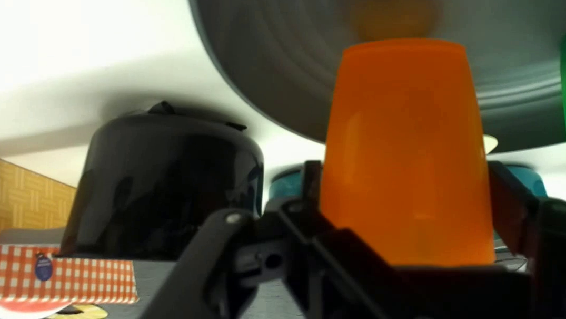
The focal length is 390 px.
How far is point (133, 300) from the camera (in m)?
0.403
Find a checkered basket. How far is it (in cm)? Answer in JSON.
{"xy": [67, 274], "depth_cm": 32.6}
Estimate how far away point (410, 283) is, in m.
0.085
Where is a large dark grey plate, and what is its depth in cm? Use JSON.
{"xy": [261, 45], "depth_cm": 16.0}
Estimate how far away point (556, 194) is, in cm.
50.6
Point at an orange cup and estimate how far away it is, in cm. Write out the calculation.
Pixel: (406, 150)
Opposite edges: (325, 157), (484, 150)
Apparent size = √((484 - 325)² + (157 - 150)²) = 159 px
Actual size ≈ 5.9 cm
Distance = focal length × actual size / apparent size = 390 × 5.9 / 159 = 14.5 cm
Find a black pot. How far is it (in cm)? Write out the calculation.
Pixel: (167, 187)
Opposite edges: (158, 260), (164, 101)
Apparent size = √((164 - 158)² + (260 - 101)²) = 159 px
Actual size ≈ 9.1 cm
Distance = focal length × actual size / apparent size = 390 × 9.1 / 159 = 22.3 cm
